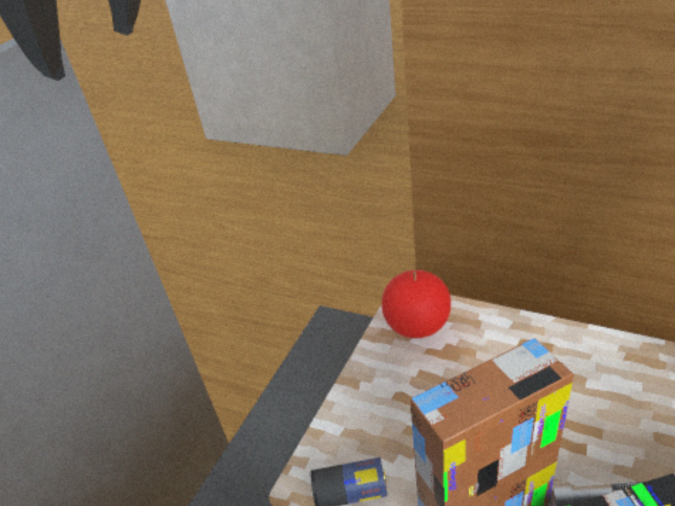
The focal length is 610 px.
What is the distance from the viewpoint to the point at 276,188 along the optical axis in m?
2.245

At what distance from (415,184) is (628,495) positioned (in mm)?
651

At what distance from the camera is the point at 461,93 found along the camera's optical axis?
871 millimetres

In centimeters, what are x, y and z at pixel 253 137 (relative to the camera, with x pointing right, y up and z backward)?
(-33.8, 46.8, -251.0)

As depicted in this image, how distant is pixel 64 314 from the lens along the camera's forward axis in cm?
70.7

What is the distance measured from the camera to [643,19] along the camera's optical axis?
0.719 meters

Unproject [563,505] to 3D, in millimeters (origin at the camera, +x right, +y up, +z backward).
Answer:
(179, -200, -464)

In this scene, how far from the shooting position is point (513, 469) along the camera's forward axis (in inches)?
15.88

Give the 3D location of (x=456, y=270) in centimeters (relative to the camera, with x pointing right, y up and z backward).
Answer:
(21.2, -3.1, -107.2)

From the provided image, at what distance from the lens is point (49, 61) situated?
1.307 feet

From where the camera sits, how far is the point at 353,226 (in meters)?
1.995

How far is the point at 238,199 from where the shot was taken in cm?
221.6

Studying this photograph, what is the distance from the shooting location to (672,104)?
0.759 m
